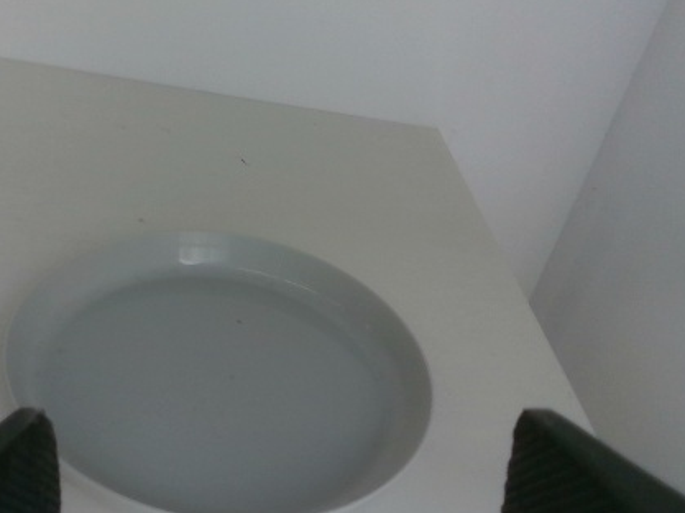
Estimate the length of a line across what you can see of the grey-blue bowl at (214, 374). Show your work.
Real span ~ 18.5 cm
Opposite edges: (7, 361), (433, 393)
Span in pixels = sqrt((433 - 7)**2 + (393 - 361)**2) = 427 px
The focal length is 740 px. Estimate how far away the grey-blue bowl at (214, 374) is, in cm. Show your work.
Distance from the camera = focal length * real span / span in pixels = 740 * 18.5 / 427 = 32.1 cm
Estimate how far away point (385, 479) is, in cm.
29.0
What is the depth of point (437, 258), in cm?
45.9
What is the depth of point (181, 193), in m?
0.478
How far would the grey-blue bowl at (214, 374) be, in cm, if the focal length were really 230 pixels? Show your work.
Distance from the camera = focal length * real span / span in pixels = 230 * 18.5 / 427 = 10.0 cm
